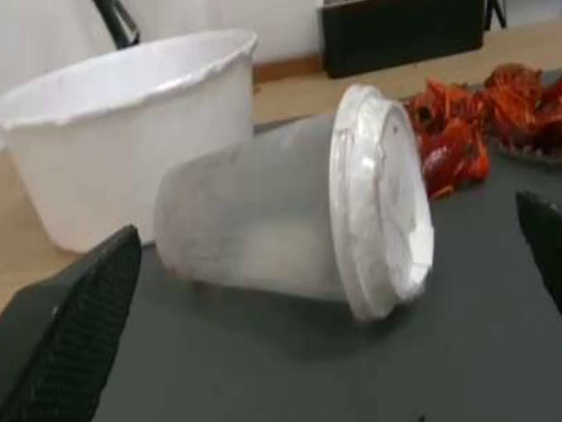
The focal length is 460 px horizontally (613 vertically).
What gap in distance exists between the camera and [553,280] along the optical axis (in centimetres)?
10.3

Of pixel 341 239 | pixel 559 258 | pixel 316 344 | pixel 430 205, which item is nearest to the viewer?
pixel 559 258

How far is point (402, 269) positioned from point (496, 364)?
52 millimetres

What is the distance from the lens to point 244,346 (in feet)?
0.815

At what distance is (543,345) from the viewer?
20.8 cm

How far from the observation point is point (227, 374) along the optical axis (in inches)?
9.27

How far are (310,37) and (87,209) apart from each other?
0.467m

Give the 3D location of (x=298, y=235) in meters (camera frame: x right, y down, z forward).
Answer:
(0.008, 0.009, 0.212)

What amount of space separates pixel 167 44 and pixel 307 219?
1.133ft

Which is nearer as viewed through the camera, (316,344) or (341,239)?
(341,239)

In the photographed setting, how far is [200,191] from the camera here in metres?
0.261

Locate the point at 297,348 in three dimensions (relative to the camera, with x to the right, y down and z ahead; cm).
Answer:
(0.8, 5.4, 23.9)

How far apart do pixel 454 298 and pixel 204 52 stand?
331mm

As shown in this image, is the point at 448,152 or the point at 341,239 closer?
the point at 341,239

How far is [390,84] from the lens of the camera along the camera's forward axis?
1.918 feet

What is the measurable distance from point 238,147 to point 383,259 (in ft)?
0.326

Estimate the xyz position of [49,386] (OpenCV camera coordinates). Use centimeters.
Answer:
(-4.2, 2.4, 8.2)

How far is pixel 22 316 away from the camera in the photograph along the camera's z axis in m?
0.089

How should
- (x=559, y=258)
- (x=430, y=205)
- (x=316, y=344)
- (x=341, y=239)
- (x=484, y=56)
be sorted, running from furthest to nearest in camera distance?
1. (x=484, y=56)
2. (x=430, y=205)
3. (x=316, y=344)
4. (x=341, y=239)
5. (x=559, y=258)

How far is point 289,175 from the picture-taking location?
21.6 cm

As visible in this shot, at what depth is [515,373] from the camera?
0.200 m

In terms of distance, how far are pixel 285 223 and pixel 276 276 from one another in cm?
3.0

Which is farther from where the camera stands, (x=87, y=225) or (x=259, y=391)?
(x=87, y=225)
